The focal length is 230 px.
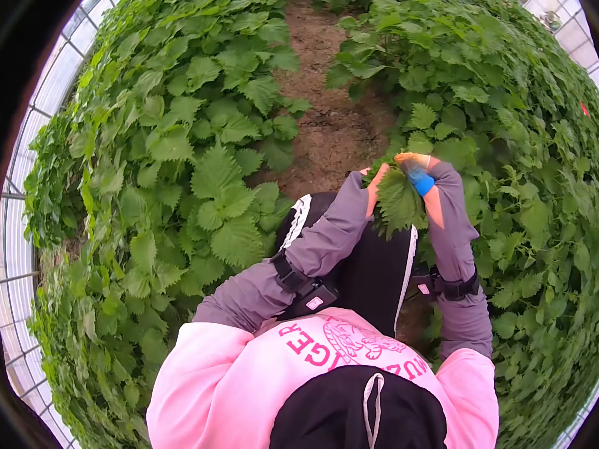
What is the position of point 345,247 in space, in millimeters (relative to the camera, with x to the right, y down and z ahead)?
(56, 28, 278)

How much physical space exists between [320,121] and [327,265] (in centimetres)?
74.5

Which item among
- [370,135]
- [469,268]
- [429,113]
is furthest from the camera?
[370,135]

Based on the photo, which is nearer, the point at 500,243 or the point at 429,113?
the point at 500,243

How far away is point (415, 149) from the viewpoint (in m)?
0.511

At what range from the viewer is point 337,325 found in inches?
12.04

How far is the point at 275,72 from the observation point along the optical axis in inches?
32.19

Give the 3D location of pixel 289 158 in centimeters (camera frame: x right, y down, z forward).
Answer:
(-2.9, -19.0, 64.5)

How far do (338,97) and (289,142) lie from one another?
1.347 ft

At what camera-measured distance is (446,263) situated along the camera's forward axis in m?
0.261

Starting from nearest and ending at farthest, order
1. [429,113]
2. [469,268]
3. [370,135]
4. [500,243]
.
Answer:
[469,268] → [500,243] → [429,113] → [370,135]

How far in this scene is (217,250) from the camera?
0.398m

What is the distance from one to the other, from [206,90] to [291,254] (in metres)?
0.573

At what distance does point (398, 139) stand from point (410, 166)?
488 millimetres

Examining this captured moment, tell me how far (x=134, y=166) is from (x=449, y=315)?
2.384 ft

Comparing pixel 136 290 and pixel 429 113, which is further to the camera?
pixel 429 113

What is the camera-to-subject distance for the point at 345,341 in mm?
249

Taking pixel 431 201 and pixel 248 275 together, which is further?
pixel 248 275

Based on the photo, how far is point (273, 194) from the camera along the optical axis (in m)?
0.559

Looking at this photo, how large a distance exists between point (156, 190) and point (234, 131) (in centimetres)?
20.3

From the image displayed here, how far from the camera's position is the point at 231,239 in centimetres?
40.7

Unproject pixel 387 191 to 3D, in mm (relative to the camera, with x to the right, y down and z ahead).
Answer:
(111, -42, 275)

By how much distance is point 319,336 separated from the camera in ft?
0.792
